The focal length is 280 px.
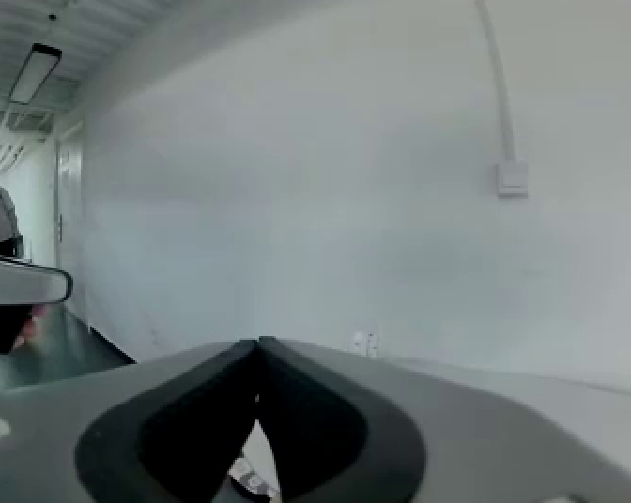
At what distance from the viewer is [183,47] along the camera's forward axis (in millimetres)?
1216

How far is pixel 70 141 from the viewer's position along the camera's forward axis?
2.151 m

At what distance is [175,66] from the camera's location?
1.255m

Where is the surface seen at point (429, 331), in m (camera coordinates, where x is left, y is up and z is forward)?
(-0.370, -0.263, 0.932)

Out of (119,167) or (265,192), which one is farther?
(119,167)

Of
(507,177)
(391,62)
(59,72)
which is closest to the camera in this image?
(507,177)

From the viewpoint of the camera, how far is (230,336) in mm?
1331

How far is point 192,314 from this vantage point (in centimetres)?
143.4

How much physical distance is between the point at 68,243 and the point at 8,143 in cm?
263.8

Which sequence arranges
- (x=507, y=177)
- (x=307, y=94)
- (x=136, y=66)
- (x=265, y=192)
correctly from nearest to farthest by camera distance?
(x=507, y=177) → (x=307, y=94) → (x=265, y=192) → (x=136, y=66)

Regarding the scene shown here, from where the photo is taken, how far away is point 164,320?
1.570 m

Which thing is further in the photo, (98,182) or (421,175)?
(98,182)

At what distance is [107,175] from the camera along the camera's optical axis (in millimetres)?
1738

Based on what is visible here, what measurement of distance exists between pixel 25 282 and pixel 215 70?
1.379 metres

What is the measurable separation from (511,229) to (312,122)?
741 millimetres

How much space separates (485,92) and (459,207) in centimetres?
35.3

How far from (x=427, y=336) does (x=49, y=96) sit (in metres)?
3.744

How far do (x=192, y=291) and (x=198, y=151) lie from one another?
29.14 inches

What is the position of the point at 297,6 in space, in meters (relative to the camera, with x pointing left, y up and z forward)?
(0.029, 0.996, 0.905)

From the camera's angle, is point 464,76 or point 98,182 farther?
point 98,182

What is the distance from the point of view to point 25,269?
0.140 m

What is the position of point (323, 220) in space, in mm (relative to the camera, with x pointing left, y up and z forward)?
(-32, 110, 1028)

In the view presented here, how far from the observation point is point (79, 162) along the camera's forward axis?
2022 millimetres
